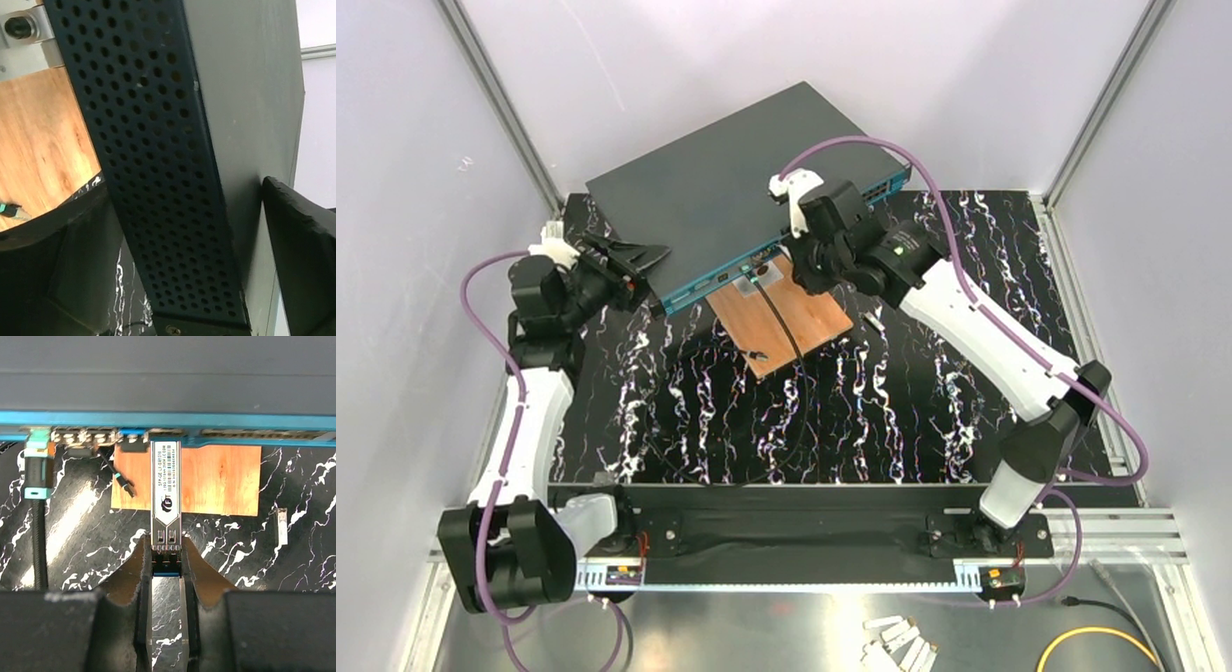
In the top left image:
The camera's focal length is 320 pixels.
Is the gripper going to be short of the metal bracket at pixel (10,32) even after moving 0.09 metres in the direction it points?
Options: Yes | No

Yes

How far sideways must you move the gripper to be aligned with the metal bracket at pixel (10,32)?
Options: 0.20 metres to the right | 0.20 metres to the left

0.20 metres to the left

